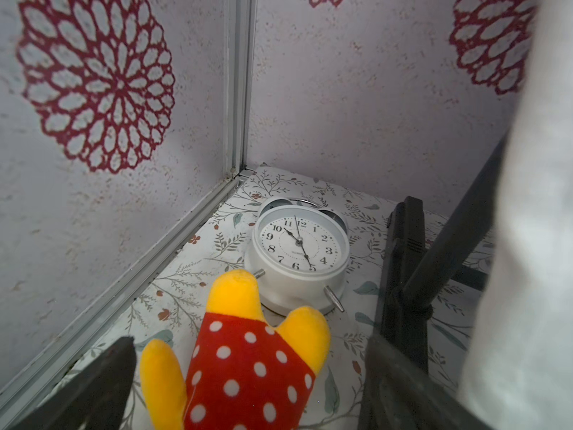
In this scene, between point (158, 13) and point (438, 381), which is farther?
point (158, 13)

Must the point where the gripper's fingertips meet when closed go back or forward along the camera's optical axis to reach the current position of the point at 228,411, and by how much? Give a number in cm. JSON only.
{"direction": "forward", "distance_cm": 2.6}

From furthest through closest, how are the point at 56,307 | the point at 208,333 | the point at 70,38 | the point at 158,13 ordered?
1. the point at 158,13
2. the point at 56,307
3. the point at 70,38
4. the point at 208,333

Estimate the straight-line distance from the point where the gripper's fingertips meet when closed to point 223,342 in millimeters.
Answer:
63

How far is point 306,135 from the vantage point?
45.4 cm

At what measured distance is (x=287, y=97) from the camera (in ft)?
1.422

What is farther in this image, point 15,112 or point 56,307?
point 56,307

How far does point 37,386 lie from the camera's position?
0.607 ft

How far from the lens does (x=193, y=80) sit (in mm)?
325

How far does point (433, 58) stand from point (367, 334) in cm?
38.5

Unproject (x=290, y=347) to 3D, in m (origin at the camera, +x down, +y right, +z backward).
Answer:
(0.083, 0.002, -0.163)

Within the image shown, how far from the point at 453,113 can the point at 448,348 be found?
29.5cm

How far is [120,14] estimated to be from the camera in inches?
8.28

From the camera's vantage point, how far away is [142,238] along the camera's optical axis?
315 millimetres

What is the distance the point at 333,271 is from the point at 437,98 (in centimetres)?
29.8

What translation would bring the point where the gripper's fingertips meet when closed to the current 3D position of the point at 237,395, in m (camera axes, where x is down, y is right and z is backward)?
(0.041, -0.014, -0.032)

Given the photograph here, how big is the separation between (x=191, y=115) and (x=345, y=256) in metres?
0.284

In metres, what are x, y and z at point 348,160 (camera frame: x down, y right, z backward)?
(-0.092, 0.108, -0.452)

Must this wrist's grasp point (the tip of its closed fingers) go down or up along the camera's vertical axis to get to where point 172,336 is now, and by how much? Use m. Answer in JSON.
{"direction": "down", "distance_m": 0.052}

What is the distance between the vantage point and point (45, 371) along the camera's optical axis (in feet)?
0.641

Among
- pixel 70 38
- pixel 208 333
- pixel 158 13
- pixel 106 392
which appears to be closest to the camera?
pixel 106 392

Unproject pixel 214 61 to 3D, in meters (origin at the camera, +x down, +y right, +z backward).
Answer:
(-0.218, -0.111, -0.352)

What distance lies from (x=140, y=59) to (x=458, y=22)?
0.382 meters

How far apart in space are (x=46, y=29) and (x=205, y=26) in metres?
0.203

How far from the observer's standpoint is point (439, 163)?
1.340 feet

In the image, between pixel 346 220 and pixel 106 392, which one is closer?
pixel 106 392

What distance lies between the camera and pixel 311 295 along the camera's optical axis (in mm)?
224
